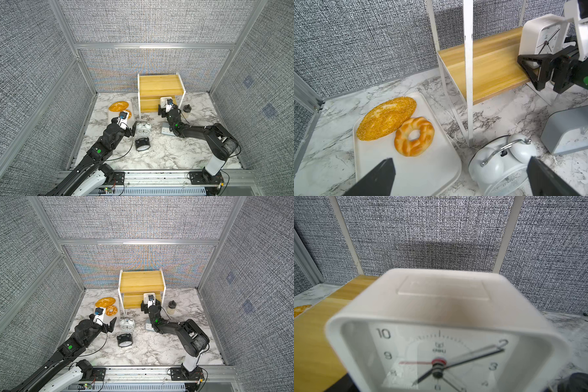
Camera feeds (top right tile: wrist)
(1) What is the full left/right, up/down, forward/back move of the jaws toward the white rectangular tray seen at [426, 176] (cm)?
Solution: left 7.2 centimetres, down 22.8 centimetres, forward 13.6 centimetres
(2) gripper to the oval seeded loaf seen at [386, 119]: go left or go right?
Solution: left
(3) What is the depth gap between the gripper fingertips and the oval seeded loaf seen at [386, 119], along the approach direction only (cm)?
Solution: 23.8 centimetres
